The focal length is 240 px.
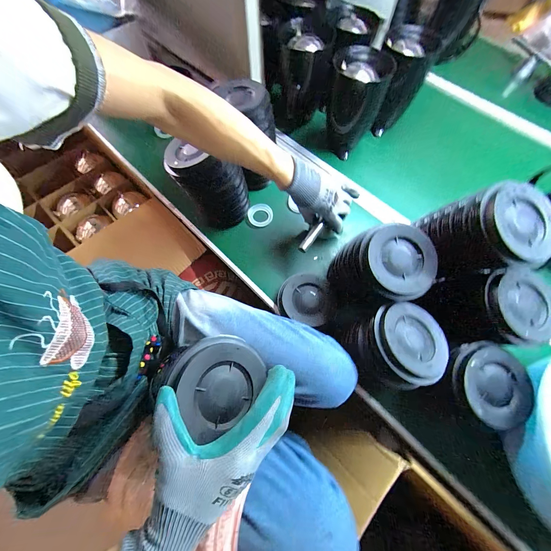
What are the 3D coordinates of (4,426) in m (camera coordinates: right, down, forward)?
(-0.216, 0.121, 0.194)

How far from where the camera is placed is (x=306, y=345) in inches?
14.09

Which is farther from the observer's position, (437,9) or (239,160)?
(437,9)

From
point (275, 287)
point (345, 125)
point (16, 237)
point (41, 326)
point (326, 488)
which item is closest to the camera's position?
point (16, 237)

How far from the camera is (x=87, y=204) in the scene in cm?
68.2

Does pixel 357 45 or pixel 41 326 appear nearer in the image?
pixel 41 326

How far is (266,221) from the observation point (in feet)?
1.888

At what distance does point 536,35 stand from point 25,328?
2143 mm

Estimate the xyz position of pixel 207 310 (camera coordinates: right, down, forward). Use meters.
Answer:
(-0.116, 0.060, 0.411)

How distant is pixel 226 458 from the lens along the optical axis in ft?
0.713

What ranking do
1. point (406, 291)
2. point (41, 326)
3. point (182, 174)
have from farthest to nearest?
point (182, 174)
point (406, 291)
point (41, 326)

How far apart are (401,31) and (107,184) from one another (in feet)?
2.856

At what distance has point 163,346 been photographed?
1.325 ft

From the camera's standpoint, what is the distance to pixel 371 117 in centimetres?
62.7

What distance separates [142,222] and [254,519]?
66.2 centimetres

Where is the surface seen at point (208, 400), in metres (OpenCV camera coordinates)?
(-0.074, 0.137, 0.265)

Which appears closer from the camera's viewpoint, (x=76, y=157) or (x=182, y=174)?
(x=182, y=174)

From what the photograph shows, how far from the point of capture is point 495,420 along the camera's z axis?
0.344 m

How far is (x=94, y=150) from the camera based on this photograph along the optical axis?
2.383 ft

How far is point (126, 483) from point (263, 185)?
23.70 inches

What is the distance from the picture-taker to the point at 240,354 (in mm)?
293

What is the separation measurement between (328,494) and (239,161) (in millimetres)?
463

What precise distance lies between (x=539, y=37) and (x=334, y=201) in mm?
1702
